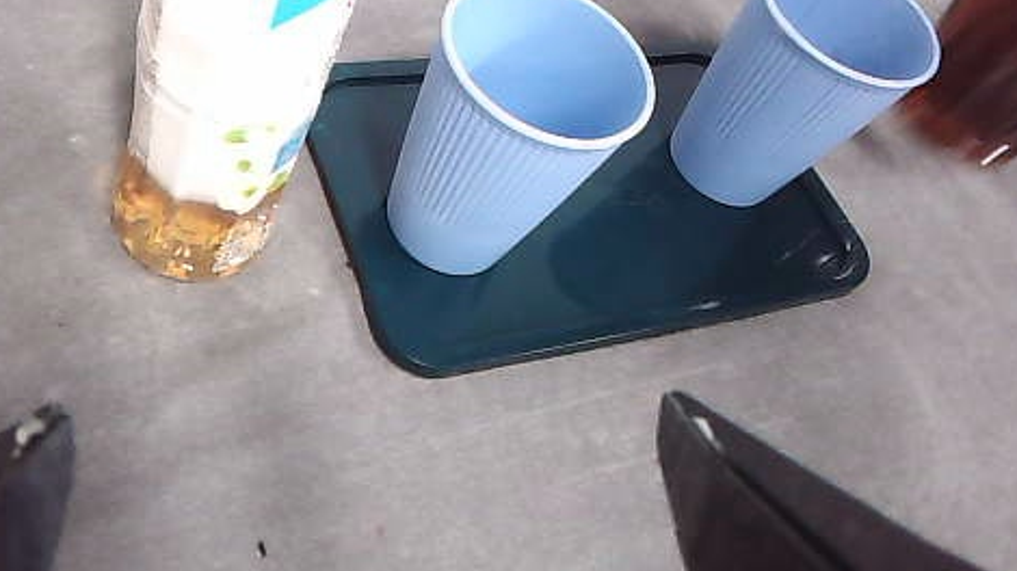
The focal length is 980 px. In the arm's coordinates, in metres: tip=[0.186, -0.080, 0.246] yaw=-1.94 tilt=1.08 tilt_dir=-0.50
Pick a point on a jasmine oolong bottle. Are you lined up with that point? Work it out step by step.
Jasmine oolong bottle: pixel (243, 18)
Spot straight below the gripper: below the picture
Error right in the picture ≈ -0.021 m
Error up in the picture ≈ 0.153 m
Picture right, in the arm's axes = (cos(yaw), sin(yaw)) = (cos(-1.94), sin(-1.94)) = (-0.361, -0.933)
Picture up, in the arm's axes = (-sin(yaw), cos(yaw)) = (0.933, -0.361)
Move = error right × picture right + error up × picture up = -0.021 × (-0.361, -0.933) + 0.153 × (0.933, -0.361) = (0.150, -0.036) m
Target = tip + move = (0.186, -0.080) + (0.150, -0.036) = (0.336, -0.116) m
Distance to move = √(0.150² + (-0.036)²) = 0.154 m
Lined up (within 0.02 m)? 0.154 ≥ 0.02, so no
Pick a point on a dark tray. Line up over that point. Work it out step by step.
Dark tray: pixel (611, 267)
Spot straight below the gripper: below the picture
Error right in the picture ≈ 0.163 m
Error up in the picture ≈ 0.206 m
Picture right, in the arm's axes = (cos(yaw), sin(yaw)) = (cos(-1.94), sin(-1.94)) = (-0.361, -0.933)
Picture up, in the arm's axes = (-sin(yaw), cos(yaw)) = (0.933, -0.361)
Move = error right × picture right + error up × picture up = 0.163 × (-0.361, -0.933) + 0.206 × (0.933, -0.361) = (0.133, -0.226) m
Target = tip + move = (0.186, -0.080) + (0.133, -0.226) = (0.319, -0.306) m
Distance to move = √(0.133² + (-0.226)²) = 0.262 m
Lined up to begin with (within 0.02 m)? 0.262 ≥ 0.02, so no
